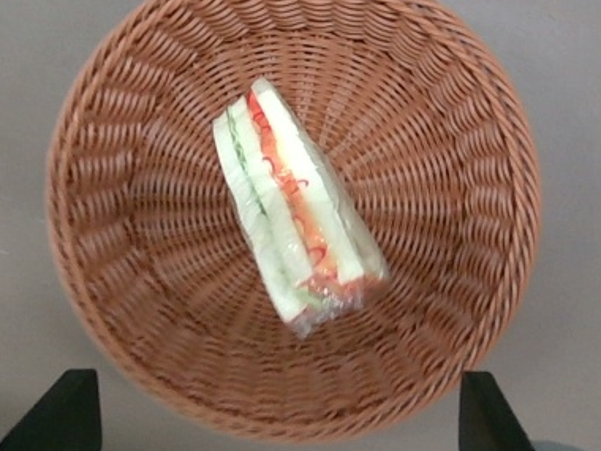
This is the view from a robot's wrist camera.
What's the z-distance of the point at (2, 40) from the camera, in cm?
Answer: 40.9 cm.
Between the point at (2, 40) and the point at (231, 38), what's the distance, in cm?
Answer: Looks like 15.7 cm.
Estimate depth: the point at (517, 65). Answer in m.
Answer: About 0.388 m from the camera.
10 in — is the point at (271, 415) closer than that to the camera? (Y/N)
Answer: N
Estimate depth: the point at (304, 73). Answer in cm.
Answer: About 38.6 cm.
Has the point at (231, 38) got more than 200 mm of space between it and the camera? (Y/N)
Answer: Y
